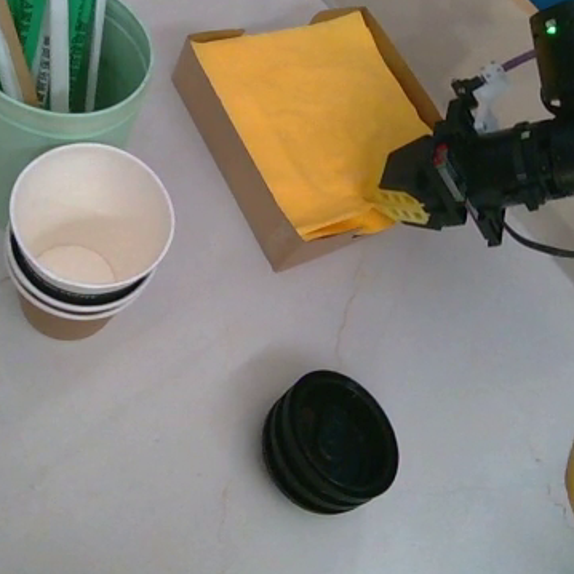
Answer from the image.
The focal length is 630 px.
<question>Compared to 20 centimeters, is the black lid located at (x=328, y=437) wider? Reply YES or NO.</question>
<answer>NO</answer>
<question>How far away from the viewer does the black lid located at (x=328, y=437) sit?</question>
<answer>43.2 centimeters or so.</answer>
